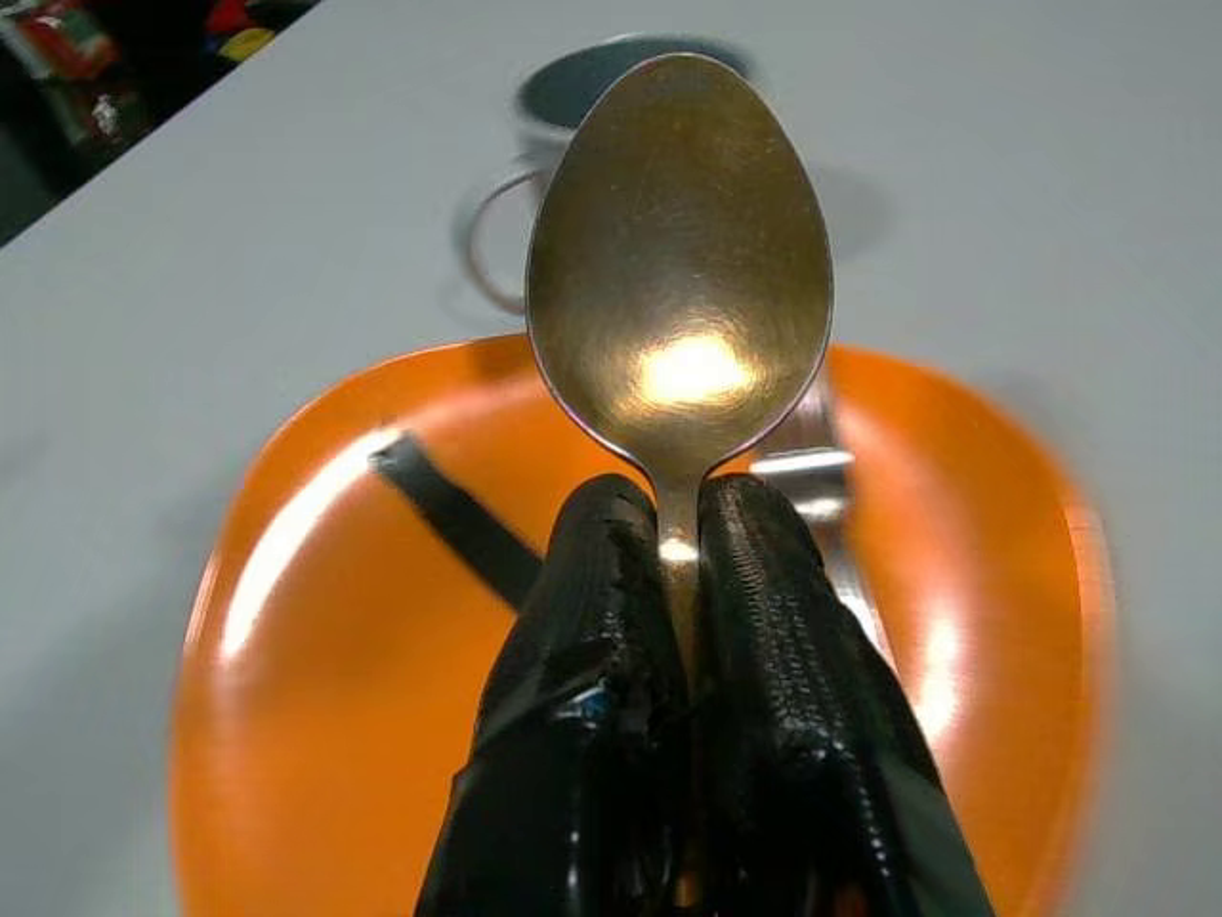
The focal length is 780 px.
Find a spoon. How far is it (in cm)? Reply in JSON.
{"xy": [680, 266], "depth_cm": 11.5}
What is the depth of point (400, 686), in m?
0.194
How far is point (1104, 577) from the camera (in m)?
0.185
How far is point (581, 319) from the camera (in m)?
0.116
